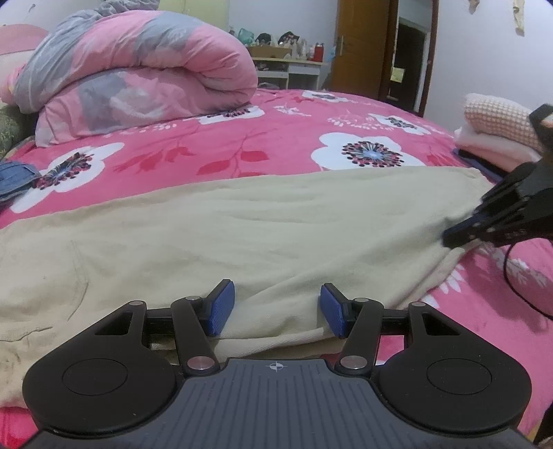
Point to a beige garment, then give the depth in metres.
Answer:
[242, 225], 0.237 metres

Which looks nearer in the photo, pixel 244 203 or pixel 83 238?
pixel 83 238

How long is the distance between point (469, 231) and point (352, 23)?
8.168 feet

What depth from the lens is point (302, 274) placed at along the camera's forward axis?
17.9 centimetres

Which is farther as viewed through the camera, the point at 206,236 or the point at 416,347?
the point at 206,236

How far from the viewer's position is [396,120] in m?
0.817

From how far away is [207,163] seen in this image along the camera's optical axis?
0.382 m

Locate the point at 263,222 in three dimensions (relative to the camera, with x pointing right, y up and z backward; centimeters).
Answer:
(-1.3, 0.4, -24.5)

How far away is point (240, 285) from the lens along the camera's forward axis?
0.563 ft

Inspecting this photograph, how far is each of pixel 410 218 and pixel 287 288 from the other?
0.184 metres

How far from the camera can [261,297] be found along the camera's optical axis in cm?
16.2

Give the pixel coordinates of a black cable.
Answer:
(506, 276)

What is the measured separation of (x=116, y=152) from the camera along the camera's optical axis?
1.380 ft

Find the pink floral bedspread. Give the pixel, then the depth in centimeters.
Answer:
(242,145), 45.2 centimeters

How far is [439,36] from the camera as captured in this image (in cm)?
136.5

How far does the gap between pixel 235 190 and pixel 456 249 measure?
0.844ft

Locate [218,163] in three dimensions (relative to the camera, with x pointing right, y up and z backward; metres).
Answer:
(-0.092, 0.099, -0.387)

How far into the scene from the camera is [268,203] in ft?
0.906

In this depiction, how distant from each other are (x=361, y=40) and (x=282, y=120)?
2.158m

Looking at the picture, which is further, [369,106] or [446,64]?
[446,64]
